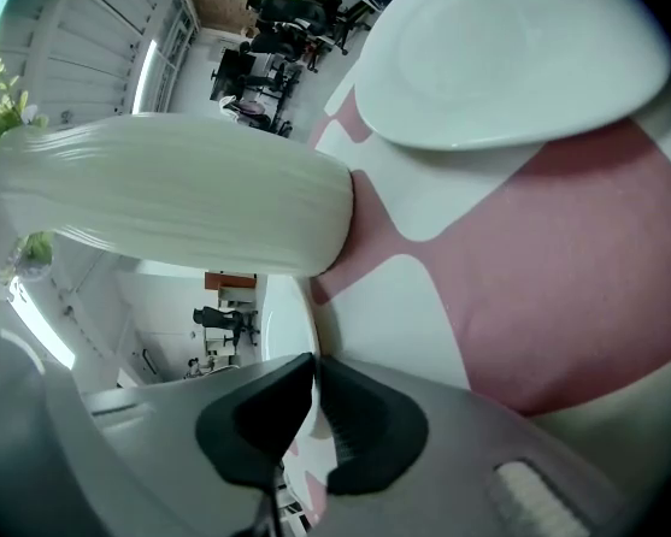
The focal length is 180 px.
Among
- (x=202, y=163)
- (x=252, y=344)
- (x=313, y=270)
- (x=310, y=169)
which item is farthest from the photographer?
(x=252, y=344)

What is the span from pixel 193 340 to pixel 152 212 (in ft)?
16.740

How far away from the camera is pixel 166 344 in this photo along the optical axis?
321.6 cm

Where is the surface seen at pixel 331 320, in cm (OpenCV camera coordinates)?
(-0.2, 3.3, 11.2)

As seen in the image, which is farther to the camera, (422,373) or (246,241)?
(246,241)

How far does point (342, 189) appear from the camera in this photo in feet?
0.307

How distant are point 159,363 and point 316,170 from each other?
6312 mm

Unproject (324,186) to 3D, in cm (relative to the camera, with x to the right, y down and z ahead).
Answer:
(-0.5, -4.2, 8.8)

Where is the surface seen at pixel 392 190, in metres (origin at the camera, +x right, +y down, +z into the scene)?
(0.026, -0.036, 0.080)

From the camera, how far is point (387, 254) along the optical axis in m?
0.081

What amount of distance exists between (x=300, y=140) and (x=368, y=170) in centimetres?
259.2

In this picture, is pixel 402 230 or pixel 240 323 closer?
pixel 402 230

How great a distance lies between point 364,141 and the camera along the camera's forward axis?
0.096m

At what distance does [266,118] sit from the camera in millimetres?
2261

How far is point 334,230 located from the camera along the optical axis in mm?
97

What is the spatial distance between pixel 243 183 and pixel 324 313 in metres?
0.090

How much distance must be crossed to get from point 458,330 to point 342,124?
0.146 m

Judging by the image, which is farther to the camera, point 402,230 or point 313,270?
point 313,270

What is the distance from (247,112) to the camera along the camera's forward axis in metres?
2.054

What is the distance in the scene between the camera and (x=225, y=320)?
2739mm

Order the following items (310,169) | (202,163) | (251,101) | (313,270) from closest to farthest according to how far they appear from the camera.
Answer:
(202,163) → (310,169) → (313,270) → (251,101)

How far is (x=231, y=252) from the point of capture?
8.6 centimetres

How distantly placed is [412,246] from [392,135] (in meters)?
0.045
